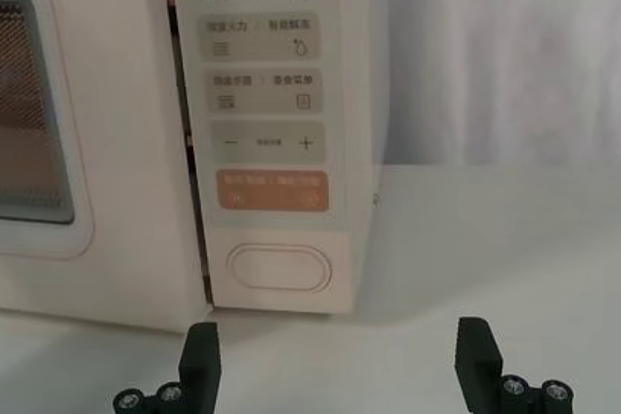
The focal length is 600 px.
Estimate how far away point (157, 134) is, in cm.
31.0
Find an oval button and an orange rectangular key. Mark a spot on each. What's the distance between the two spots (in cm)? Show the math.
Oval button: pixel (277, 267), depth ≈ 32.4 cm
Orange rectangular key: pixel (276, 192), depth ≈ 30.8 cm
Difference in the image plane ≈ 4.2 cm
Depth difference = 32.4 - 30.8 = 1.6 cm
Total distance = sqrt(difference in the image plane^2 + depth difference^2) = sqrt(4.2^2 + 1.6^2) = 4.5 cm
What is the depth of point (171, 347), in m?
0.331
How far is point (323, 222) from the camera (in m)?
0.309
